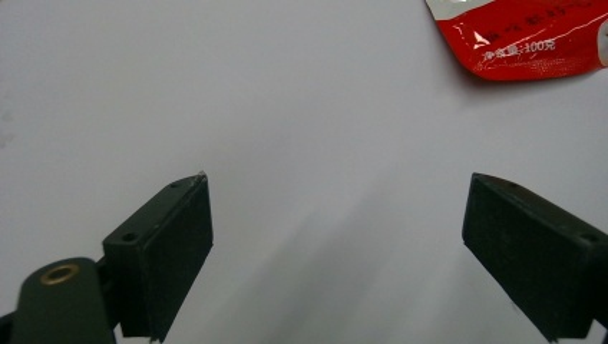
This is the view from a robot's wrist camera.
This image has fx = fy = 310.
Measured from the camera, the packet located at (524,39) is 17 cm away.
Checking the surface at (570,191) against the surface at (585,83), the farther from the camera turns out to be the surface at (585,83).
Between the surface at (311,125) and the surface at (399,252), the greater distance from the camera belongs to the surface at (311,125).
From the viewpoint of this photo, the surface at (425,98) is 18 cm away.
